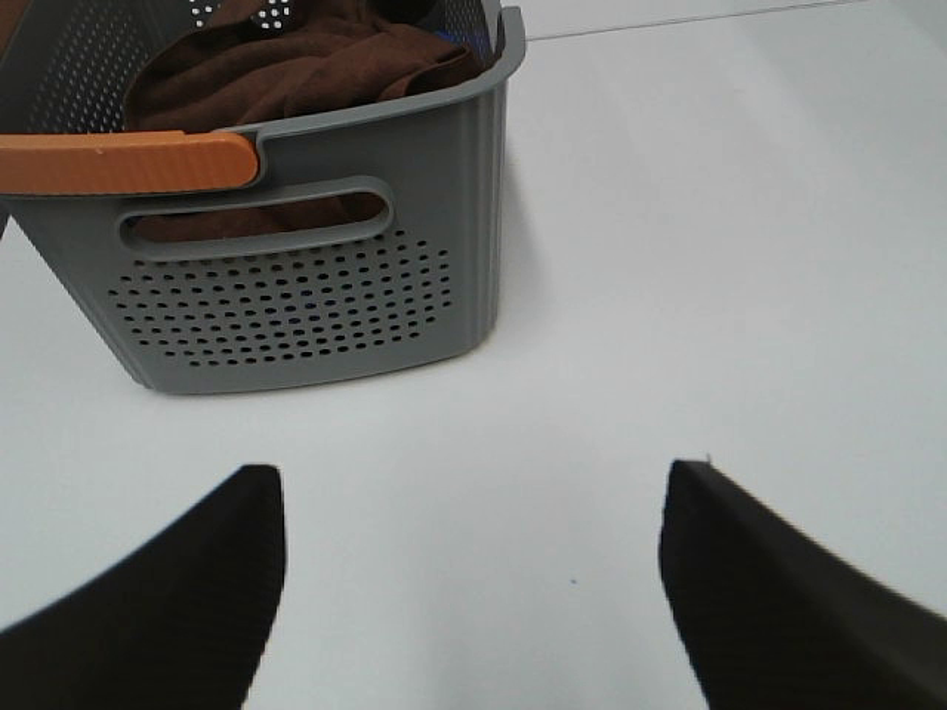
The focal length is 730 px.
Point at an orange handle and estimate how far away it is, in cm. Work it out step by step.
Position in the image: (133, 160)
Edges: (128, 132), (129, 194)
Span in pixels = sqrt((129 - 128)**2 + (194 - 132)**2) = 62 px
Actual span ~ 2.5 cm
Distance = focal length * actual span / span in pixels = 730 * 2.5 / 62 = 29.4 cm
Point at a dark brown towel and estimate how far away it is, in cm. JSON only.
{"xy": [296, 74], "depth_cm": 41.8}
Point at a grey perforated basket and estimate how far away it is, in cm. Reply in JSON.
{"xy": [296, 296], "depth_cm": 37.5}
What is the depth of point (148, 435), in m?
0.429
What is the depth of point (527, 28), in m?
0.721
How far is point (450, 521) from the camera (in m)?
0.386
